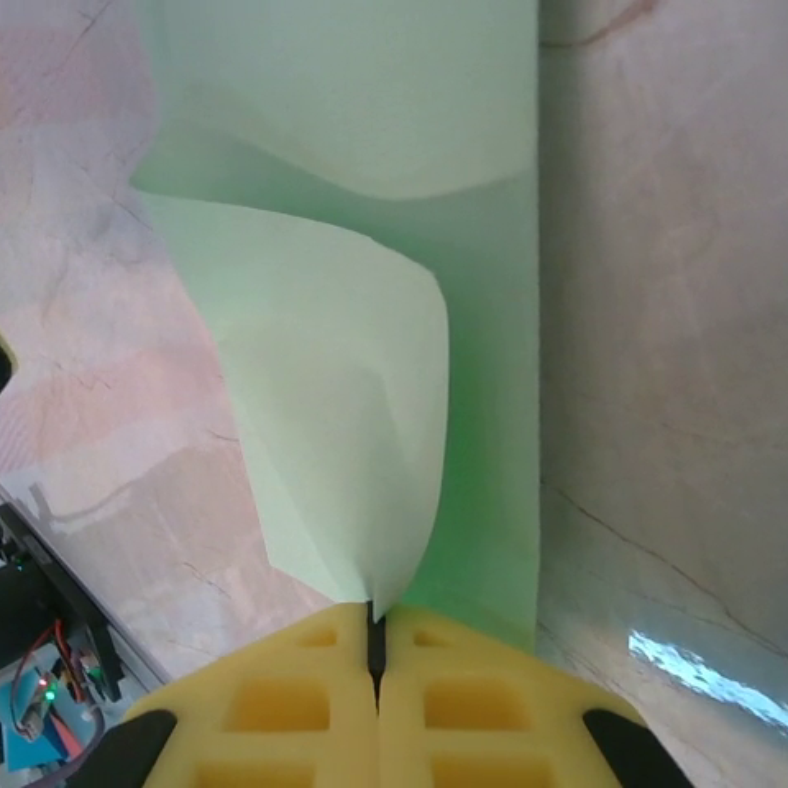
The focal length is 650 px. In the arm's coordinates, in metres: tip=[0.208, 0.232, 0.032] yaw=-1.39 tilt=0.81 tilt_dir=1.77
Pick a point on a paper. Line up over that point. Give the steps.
Paper: pixel (330, 329)
Going straight down, the gripper lands at: (473, 567)
Error right in the image ~ -0.029 m
Error up in the image ~ 0.035 m
Image right, in the arm's axes = (cos(yaw), sin(yaw)) = (cos(-1.39), sin(-1.39)) = (0.180, -0.984)
Image up, in the arm's axes = (-sin(yaw), cos(yaw)) = (0.984, 0.180)
Move = error right * image right + error up * image up = -0.029 * (0.180, -0.984) + 0.035 * (0.984, 0.180) = (0.029, 0.035) m
Target = tip + move = (0.208, 0.232) + (0.029, 0.035) = (0.237, 0.267) m
Length of the move = sqrt(0.029**2 + 0.035**2) = 0.045 m
Already lined up (within 0.02 m)? 0.045 >= 0.02, so no
